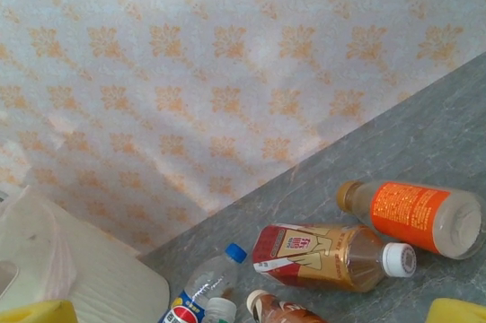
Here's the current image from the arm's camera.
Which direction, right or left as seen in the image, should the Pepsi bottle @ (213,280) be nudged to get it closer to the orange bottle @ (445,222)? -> right
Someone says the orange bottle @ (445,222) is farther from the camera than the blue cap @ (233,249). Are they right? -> no
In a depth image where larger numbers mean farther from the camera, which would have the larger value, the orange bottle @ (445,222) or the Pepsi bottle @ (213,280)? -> the Pepsi bottle
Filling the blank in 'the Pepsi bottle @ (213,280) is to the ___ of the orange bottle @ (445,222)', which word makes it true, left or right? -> left
